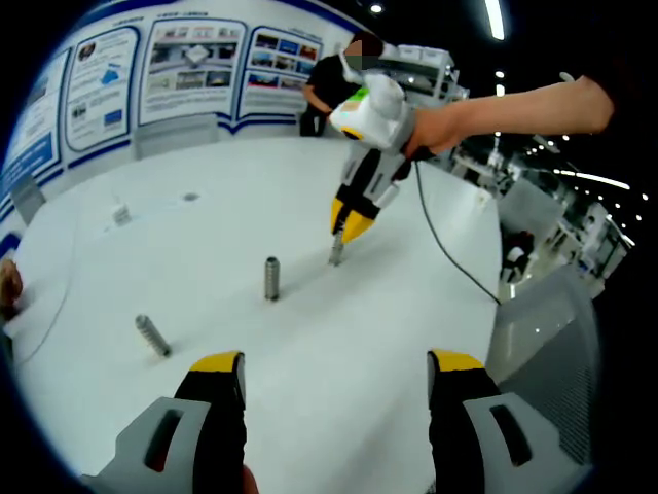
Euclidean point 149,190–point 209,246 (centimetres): 33.1
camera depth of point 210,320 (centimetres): 20.0
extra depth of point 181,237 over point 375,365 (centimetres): 9.0
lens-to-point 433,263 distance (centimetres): 37.1
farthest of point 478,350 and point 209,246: point 209,246
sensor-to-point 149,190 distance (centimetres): 39.1
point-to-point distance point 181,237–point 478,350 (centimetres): 47.5
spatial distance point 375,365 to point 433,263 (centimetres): 24.0
